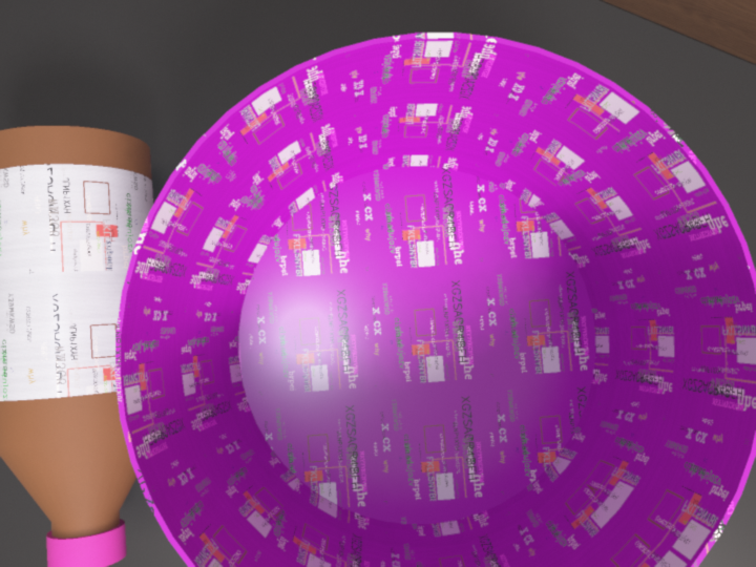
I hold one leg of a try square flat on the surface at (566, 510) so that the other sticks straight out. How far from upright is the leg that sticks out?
84°

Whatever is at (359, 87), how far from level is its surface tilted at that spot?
88°

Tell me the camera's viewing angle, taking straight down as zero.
4°

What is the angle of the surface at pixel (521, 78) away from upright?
1°

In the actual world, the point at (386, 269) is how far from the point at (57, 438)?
15.3 cm

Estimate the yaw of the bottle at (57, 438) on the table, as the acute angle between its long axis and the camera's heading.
6°

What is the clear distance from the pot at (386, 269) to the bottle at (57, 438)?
2.2 cm

